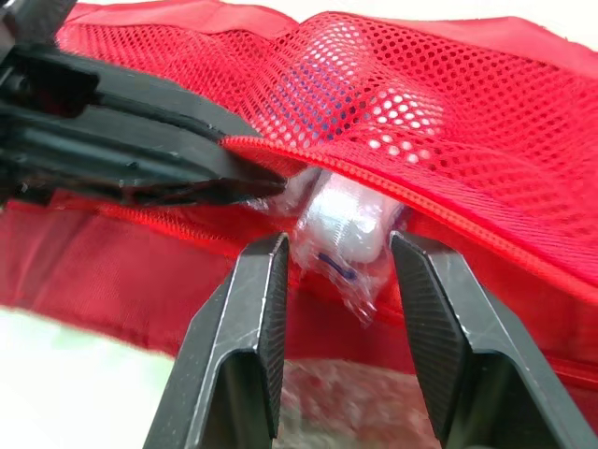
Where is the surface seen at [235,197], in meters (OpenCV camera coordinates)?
(-0.018, -0.007, 0.101)

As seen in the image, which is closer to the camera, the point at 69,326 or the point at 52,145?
the point at 52,145

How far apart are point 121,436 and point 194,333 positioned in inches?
2.74

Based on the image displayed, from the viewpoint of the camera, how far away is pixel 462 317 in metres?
0.062

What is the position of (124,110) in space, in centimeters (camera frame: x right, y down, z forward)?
(-4.4, -2.8, 9.1)

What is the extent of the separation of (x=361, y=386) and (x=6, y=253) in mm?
132

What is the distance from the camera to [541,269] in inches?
3.19

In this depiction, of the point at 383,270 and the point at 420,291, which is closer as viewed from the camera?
the point at 420,291

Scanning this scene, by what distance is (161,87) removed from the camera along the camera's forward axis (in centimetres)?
9.3

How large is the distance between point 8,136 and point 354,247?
0.089 m

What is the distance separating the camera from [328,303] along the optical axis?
0.111 metres

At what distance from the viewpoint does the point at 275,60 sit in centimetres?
14.4

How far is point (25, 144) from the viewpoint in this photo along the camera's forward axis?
0.084 metres

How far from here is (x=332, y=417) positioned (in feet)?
0.312

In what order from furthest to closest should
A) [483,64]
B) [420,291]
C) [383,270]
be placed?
1. [483,64]
2. [383,270]
3. [420,291]

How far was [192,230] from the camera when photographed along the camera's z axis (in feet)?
0.410

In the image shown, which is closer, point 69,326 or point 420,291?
point 420,291

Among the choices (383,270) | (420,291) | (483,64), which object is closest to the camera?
(420,291)

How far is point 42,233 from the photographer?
13.1cm

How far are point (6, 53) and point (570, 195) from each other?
15.6 cm

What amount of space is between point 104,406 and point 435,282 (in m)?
0.104

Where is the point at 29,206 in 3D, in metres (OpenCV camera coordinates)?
(-0.101, -0.006, 0.134)

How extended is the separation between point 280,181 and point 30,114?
0.063 metres
